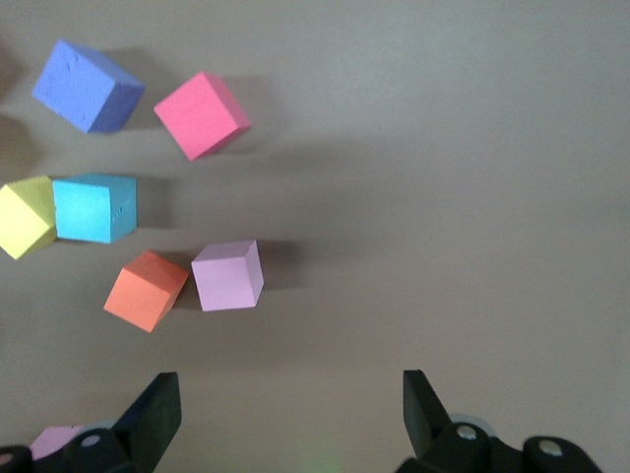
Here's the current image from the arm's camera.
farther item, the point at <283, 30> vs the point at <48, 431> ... The point at <48, 431>.
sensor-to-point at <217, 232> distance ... 456 millimetres.
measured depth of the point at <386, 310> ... 480 millimetres.
